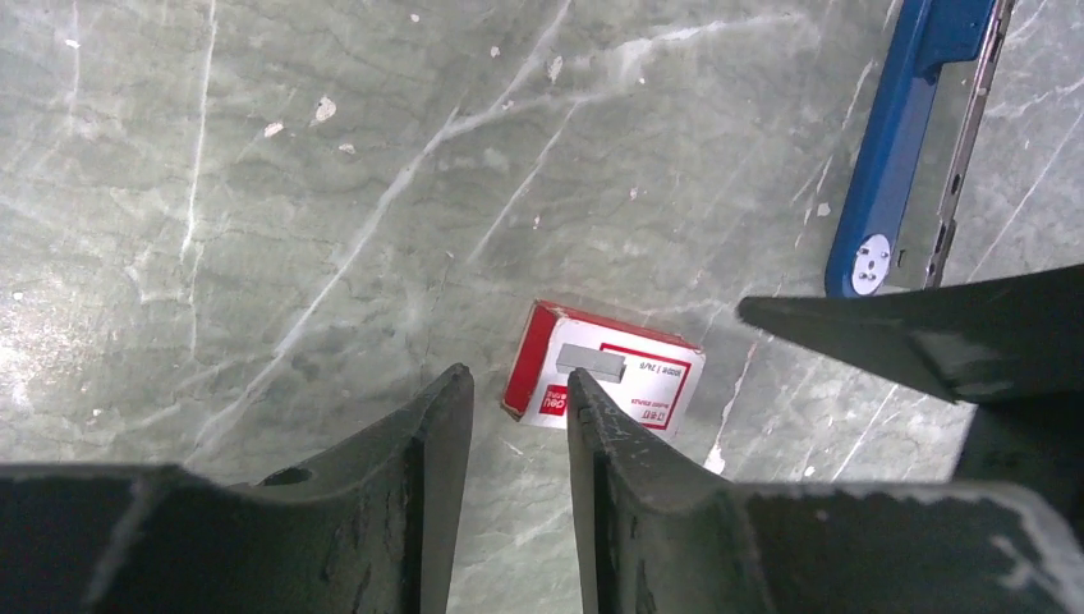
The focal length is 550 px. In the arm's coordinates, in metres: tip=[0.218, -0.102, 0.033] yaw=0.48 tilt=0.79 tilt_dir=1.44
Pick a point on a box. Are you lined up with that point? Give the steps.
Box: pixel (644, 365)
Where the gripper would land if lowered straight down: (473, 343)
Gap right in the image: about 0.057 m
Gap up in the image: about -0.013 m
Image right, in the arm's axes = (cos(yaw), sin(yaw)) = (cos(0.48), sin(0.48)) = (0.887, 0.462)
Image up, in the arm's axes = (-sin(yaw), cos(yaw)) = (-0.462, 0.887)
Move = gap right * image right + gap up * image up = 0.057 * (0.887, 0.462) + (-0.013) * (-0.462, 0.887) = (0.057, 0.015) m
New position = tip + move = (0.218, -0.102) + (0.057, 0.015) = (0.275, -0.087) m
Length of the move = sqrt(0.057^2 + 0.015^2) = 0.059 m
Lined up (within 0.02 m)? 0.059 >= 0.02, so no
